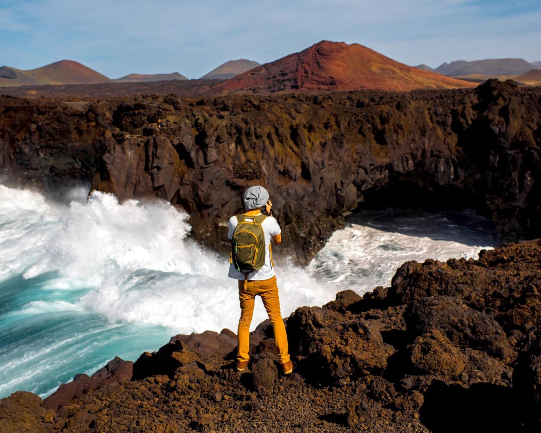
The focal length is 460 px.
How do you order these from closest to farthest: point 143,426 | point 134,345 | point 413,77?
1. point 143,426
2. point 134,345
3. point 413,77

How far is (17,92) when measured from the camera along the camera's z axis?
5441cm

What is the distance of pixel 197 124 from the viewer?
1454 centimetres

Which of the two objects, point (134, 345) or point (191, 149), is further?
point (191, 149)

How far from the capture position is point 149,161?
13.8 m

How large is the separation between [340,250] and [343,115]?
4.79 meters

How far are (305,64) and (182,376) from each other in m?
47.5

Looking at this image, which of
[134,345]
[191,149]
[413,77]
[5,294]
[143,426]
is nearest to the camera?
[143,426]

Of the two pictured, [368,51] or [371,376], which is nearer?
[371,376]

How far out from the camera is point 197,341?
6.00 meters

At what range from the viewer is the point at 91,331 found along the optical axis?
28.0 feet

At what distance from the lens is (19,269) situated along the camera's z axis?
12.1m

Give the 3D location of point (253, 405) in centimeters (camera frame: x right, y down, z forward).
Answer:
(-15, 160, 390)

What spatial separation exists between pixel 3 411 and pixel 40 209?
1363cm

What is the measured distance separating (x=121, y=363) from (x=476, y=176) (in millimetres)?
14784

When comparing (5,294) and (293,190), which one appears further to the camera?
(293,190)

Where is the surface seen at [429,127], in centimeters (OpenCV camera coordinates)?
(591, -328, 1703)

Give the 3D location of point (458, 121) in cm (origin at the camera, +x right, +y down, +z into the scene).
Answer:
(713, -360, 1741)

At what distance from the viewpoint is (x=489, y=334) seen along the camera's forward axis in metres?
4.23

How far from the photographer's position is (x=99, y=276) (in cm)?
1160

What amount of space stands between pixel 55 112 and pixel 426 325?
16426mm

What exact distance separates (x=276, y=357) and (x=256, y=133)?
10739 millimetres

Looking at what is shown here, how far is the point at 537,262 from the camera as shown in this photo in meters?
7.08
